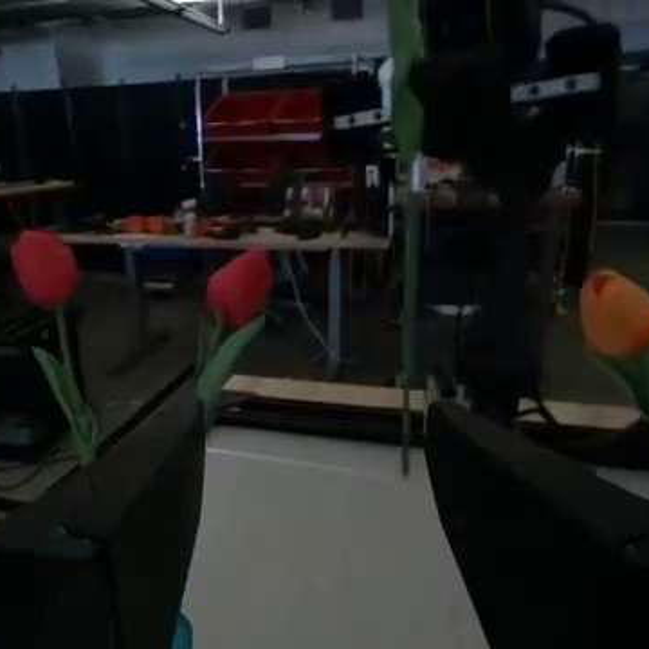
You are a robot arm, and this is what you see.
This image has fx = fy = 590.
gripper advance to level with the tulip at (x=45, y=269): 246 millimetres
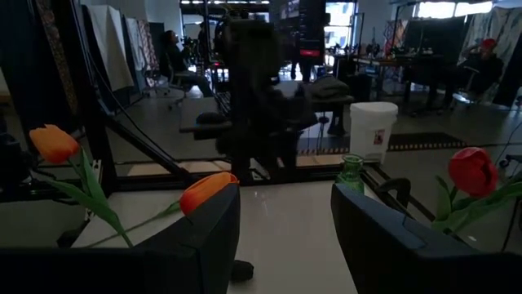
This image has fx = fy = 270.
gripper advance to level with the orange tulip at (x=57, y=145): 176 millimetres
